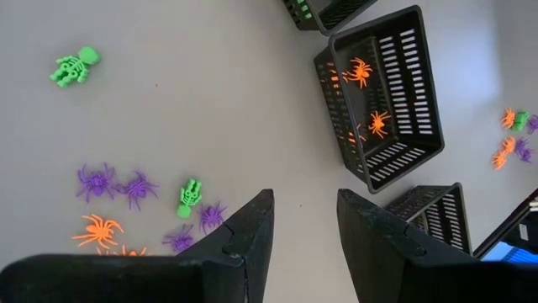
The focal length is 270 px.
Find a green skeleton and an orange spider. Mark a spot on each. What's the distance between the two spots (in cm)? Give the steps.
Green skeleton: pixel (71, 71), depth ≈ 20.3 cm
Orange spider: pixel (99, 230), depth ≈ 22.9 cm
Gap in the image plane ≈ 12.7 cm
Depth gap = 22.9 - 20.3 = 2.6 cm
Distance = sqrt(gap in the image plane^2 + depth gap^2) = sqrt(12.7^2 + 2.6^2) = 13.0 cm
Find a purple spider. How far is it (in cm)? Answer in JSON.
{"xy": [96, 183], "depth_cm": 22.4}
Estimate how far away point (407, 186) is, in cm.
37.2
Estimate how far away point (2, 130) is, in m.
0.195
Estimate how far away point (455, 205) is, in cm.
34.6
